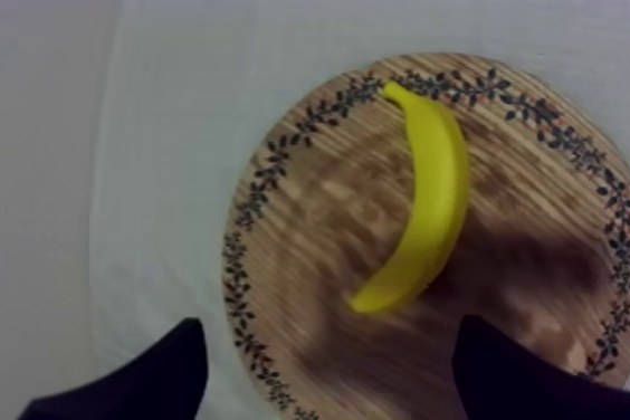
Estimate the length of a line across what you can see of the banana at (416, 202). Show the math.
Real size ≈ 14.9 cm
Edges: (400, 306), (433, 100)
Size in the image = √((433 - 400)² + (306 - 100)²) = 209 px
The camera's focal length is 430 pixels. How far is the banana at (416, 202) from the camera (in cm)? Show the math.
Distance = focal length · real size / size in the image = 430 · 14.9 / 209 = 30.7 cm
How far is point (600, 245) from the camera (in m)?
0.245
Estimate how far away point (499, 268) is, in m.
0.283
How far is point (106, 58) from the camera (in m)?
0.400
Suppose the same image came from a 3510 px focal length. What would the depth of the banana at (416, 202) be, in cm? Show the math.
Distance = focal length · real size / size in the image = 3510 · 14.9 / 209 = 250.2 cm
